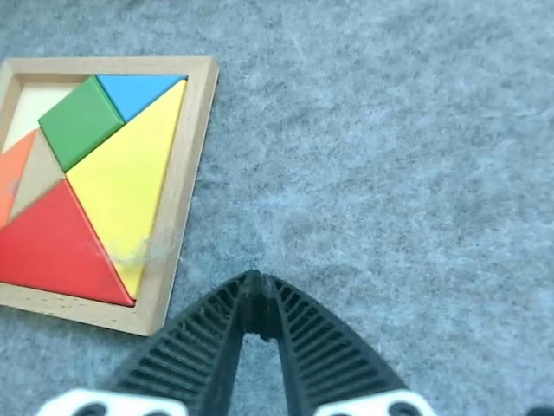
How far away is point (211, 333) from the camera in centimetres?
9.7

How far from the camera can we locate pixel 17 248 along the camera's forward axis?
0.556ft

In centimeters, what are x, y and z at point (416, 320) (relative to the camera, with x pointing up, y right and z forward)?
(-3.9, 4.5, 13.8)

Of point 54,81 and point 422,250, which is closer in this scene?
point 422,250

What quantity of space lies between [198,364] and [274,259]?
0.071 meters

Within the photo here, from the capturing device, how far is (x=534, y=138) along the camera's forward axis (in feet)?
0.478

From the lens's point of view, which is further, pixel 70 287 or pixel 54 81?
pixel 54 81

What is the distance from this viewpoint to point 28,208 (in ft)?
0.572

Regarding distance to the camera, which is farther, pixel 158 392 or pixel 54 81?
pixel 54 81

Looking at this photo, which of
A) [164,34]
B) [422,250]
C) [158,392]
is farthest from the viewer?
[164,34]

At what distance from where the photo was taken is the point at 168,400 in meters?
0.075

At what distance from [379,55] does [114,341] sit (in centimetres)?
16.3

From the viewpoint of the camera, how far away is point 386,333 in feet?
0.454

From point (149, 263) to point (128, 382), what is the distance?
0.267 feet

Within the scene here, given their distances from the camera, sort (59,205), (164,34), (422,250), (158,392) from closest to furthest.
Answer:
(158,392) → (422,250) → (59,205) → (164,34)

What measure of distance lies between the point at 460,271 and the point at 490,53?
9.0 cm

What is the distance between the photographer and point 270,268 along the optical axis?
6.01 inches

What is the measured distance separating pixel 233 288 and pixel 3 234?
0.403 feet

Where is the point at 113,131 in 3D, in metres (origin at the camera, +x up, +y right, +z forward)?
(0.034, -0.078, 0.175)

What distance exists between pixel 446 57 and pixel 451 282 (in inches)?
3.61

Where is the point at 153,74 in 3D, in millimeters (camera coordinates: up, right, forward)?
(61, -62, 180)

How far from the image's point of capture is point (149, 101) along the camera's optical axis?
0.574ft

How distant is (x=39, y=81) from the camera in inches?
7.89
